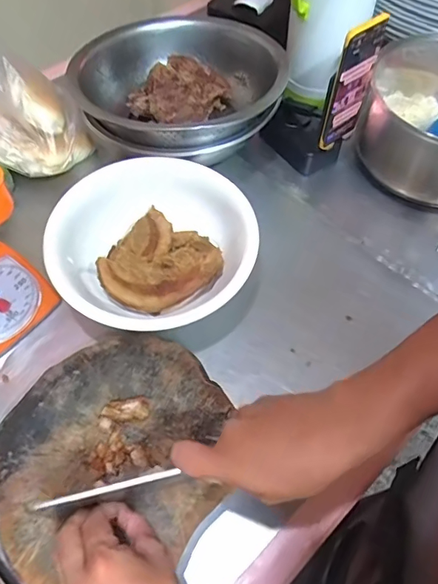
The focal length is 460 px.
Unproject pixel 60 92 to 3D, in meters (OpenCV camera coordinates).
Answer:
(-0.238, -0.299, 0.682)

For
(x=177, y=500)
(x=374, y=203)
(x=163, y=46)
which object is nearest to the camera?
(x=177, y=500)

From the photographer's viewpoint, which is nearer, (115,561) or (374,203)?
(115,561)

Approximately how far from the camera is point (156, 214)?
2.013 feet

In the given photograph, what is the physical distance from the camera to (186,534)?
405 millimetres

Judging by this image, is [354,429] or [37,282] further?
[37,282]

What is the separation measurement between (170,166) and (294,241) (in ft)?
0.64

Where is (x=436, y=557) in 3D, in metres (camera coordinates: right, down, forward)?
(0.129, 0.157, 0.270)

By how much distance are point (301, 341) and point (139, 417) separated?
21.8 cm

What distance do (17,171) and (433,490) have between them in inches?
25.34

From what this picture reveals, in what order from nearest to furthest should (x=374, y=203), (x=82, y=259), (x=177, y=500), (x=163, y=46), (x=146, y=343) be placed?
1. (x=177, y=500)
2. (x=146, y=343)
3. (x=82, y=259)
4. (x=374, y=203)
5. (x=163, y=46)

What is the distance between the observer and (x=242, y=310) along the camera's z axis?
0.57m

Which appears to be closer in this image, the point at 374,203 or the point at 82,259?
the point at 82,259

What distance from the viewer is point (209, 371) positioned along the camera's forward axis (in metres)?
0.54

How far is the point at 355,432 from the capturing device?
320mm

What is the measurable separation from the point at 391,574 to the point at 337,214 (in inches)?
18.12

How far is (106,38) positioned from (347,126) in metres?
0.38

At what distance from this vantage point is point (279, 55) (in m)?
0.68

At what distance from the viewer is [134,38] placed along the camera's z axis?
0.70 m

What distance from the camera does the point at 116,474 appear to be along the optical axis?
0.43m

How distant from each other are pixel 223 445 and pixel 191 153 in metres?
0.41

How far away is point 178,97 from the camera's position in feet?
2.27

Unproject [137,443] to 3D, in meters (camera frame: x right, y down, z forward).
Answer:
(-0.080, 0.149, 0.449)
